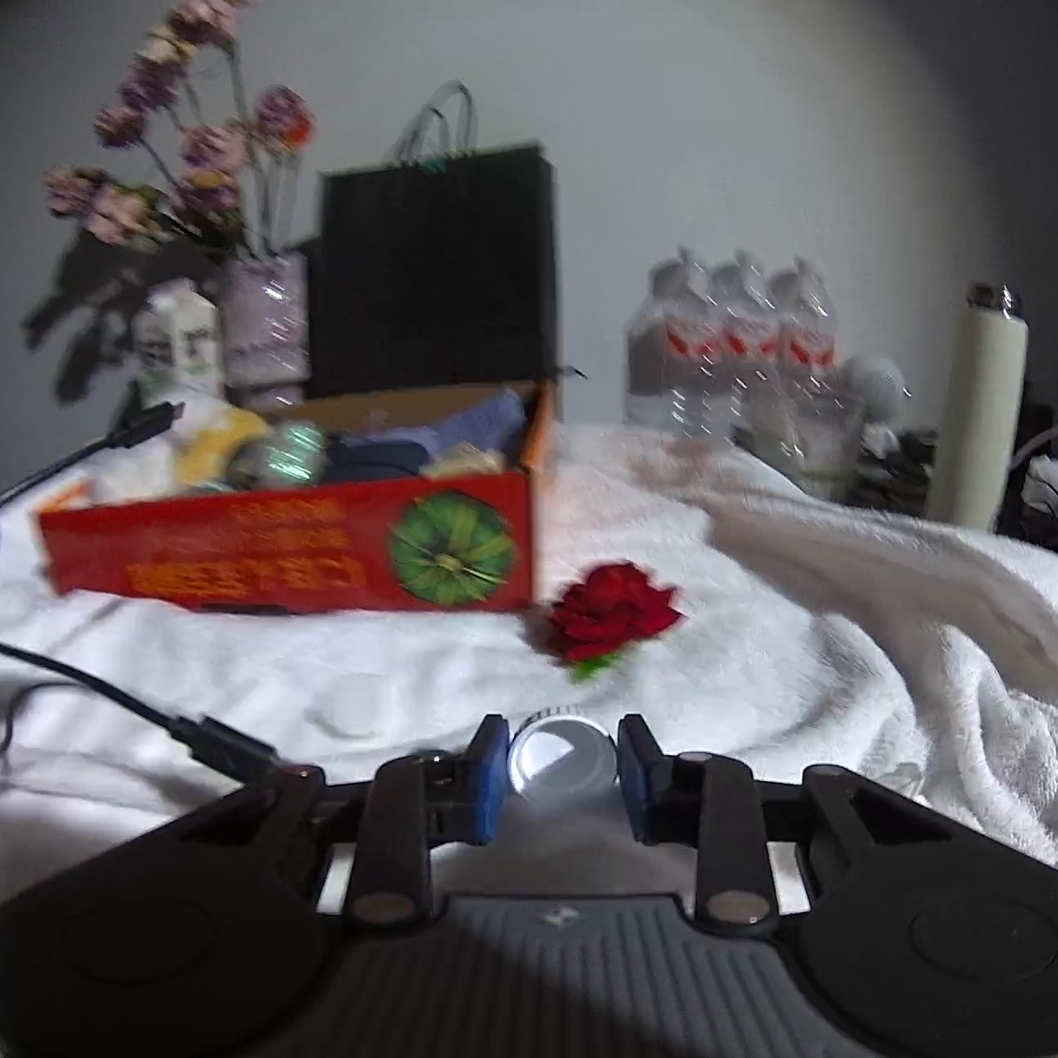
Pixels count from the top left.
Input: How far back from the lens is the white flask at pixel (981, 408)?
Output: 349 mm
Input: How far back from the lens is the red fabric rose at pixel (613, 613)?
Output: 238 mm
Input: How far back from the lens is the white towel at pixel (847, 652)?
Output: 236 mm
Input: How far back from the lens is the black paper bag at pixel (436, 277)?
Output: 522 mm
Input: How far back from the lens is the white round lid at pixel (355, 710)?
Output: 218 mm
Input: How far back from the lens is the red cardboard box at pixel (294, 562)?
Output: 270 mm
Input: What is the longest dimension of the red fabric rose at pixel (613, 613)?
Output: 54 mm
Input: In the real world, how wide is the red fabric rose at pixel (613, 613)?
Output: 35 mm
